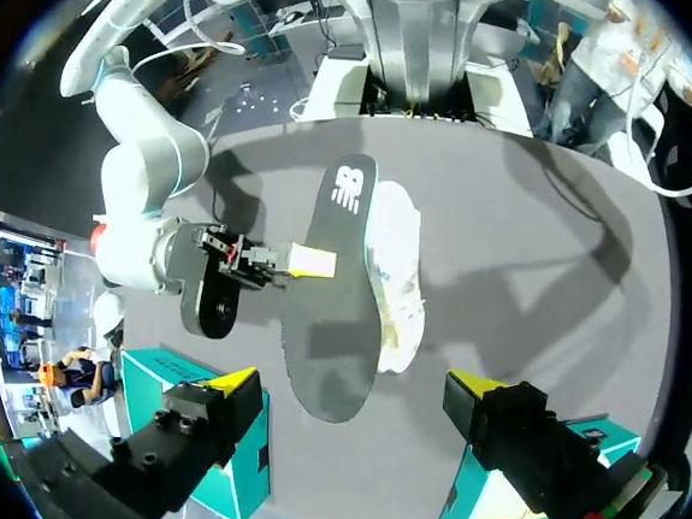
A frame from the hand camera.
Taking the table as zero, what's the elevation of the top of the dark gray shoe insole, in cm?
24

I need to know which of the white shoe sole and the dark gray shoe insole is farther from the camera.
white shoe sole

